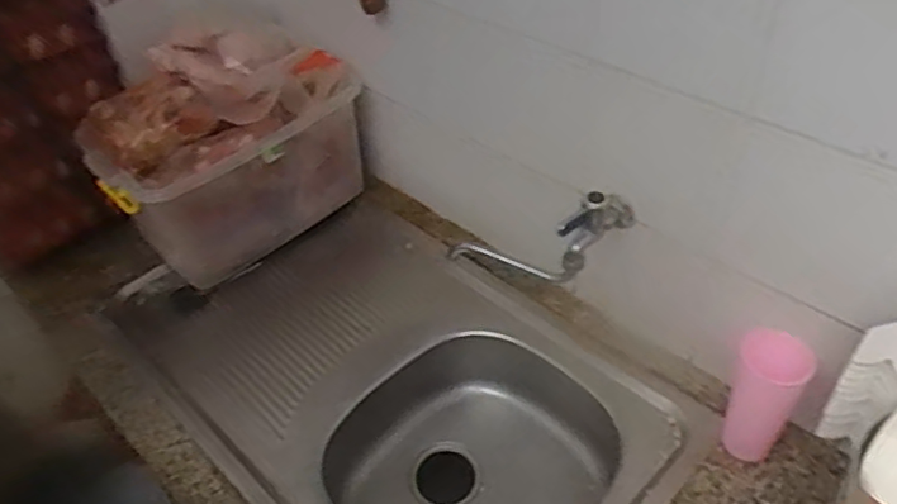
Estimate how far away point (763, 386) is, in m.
0.823
